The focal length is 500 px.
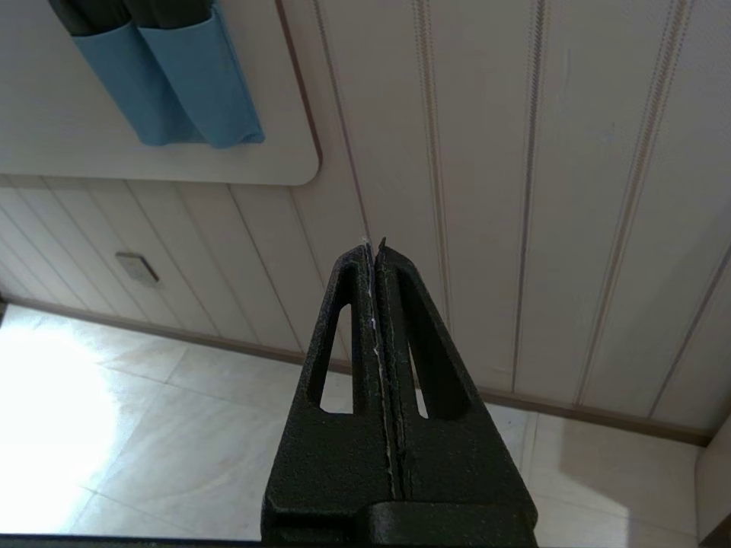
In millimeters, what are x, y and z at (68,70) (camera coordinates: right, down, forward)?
(-439, -301, 694)

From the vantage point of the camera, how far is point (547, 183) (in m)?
0.599

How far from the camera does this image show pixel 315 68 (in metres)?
0.581

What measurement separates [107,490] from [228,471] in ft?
0.999

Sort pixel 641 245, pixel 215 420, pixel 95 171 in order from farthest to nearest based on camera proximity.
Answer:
pixel 215 420 → pixel 95 171 → pixel 641 245

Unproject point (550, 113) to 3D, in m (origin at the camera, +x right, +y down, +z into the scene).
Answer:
(0.194, -0.170, 0.540)

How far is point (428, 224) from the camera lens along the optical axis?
2.312 feet

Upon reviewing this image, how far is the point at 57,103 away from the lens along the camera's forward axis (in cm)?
75.5

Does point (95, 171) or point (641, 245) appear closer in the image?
point (641, 245)

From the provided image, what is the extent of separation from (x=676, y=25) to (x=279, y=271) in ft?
2.194

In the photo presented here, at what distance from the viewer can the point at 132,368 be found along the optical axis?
1.317m

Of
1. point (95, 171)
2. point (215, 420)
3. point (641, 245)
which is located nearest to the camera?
point (641, 245)

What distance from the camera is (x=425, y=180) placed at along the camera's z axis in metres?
0.649

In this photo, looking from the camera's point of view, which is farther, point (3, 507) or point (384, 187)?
point (3, 507)

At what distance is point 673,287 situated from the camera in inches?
25.46

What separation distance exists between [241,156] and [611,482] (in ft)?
2.887

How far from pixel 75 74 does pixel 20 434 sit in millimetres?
1044

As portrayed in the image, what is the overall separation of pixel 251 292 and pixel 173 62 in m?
0.518

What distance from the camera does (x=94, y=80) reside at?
2.260 feet

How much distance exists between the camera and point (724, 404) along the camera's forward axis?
2.556 ft

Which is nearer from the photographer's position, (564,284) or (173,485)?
(564,284)

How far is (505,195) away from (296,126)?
0.278 meters

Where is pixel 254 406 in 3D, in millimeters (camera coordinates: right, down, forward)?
(-270, 319, 1173)
